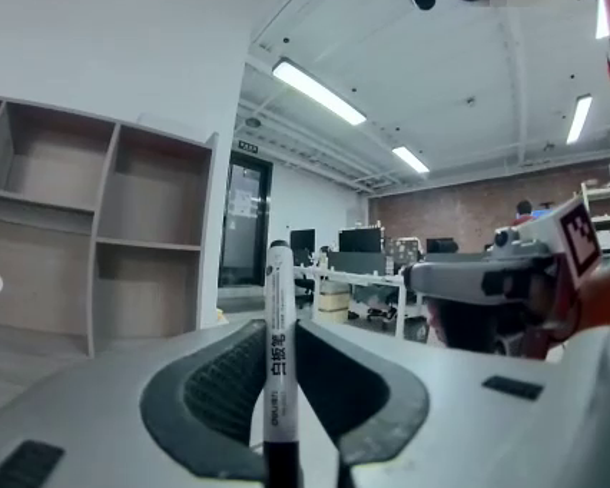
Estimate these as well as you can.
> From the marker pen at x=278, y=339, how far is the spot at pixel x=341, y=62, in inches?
Around 98.9 in.
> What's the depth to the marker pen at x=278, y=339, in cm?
10.8 cm from the camera.
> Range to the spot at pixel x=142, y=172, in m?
The camera is 0.486 m from the spot at pixel x=142, y=172.
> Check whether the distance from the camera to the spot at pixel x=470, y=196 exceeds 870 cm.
No.
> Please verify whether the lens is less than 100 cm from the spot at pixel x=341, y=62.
No.
